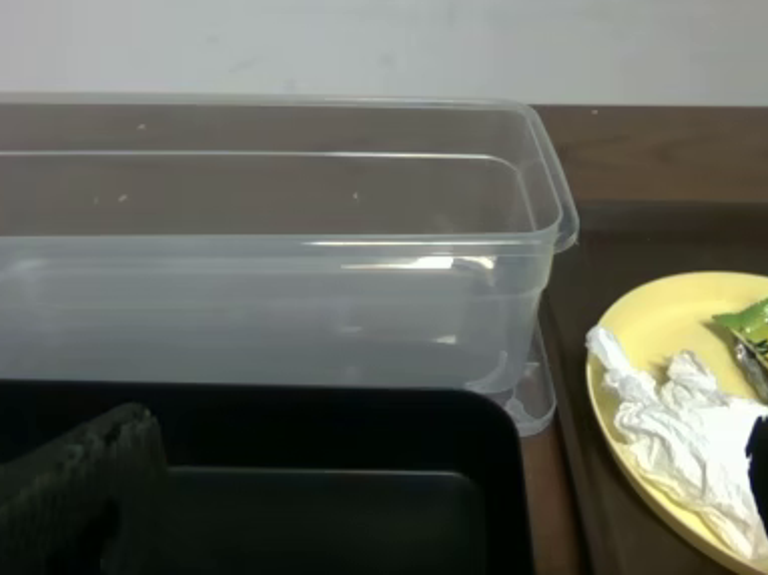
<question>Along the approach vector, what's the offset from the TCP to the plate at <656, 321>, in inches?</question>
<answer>8.9 inches.</answer>
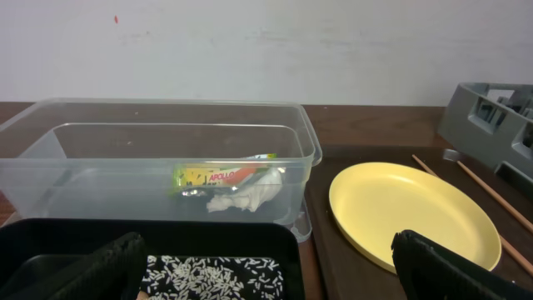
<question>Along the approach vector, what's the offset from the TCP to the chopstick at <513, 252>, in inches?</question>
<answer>5.7 inches.</answer>
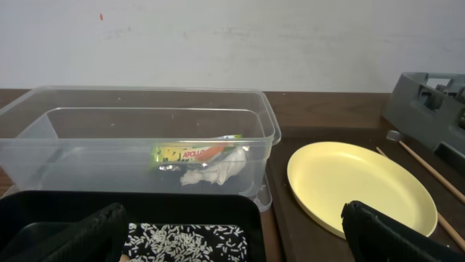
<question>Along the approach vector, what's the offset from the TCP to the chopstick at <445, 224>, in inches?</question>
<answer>5.4 inches.</answer>
